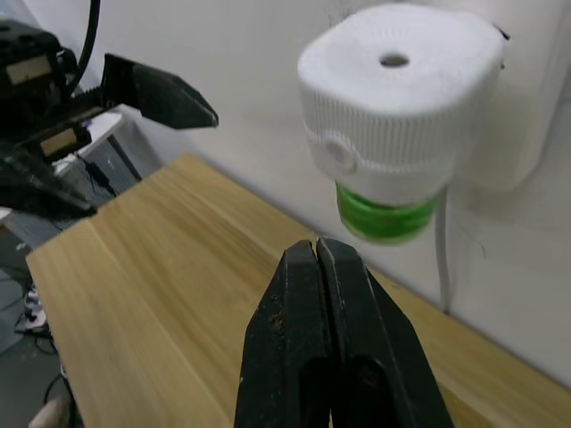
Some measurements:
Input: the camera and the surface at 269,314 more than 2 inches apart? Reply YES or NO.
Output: YES.
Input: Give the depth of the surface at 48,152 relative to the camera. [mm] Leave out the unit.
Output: 178
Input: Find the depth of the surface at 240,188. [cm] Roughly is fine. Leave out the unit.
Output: 52
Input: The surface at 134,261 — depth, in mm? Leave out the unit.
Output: 462
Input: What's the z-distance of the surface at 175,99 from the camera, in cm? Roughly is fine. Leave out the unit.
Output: 17
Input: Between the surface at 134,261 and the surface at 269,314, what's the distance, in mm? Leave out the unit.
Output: 442
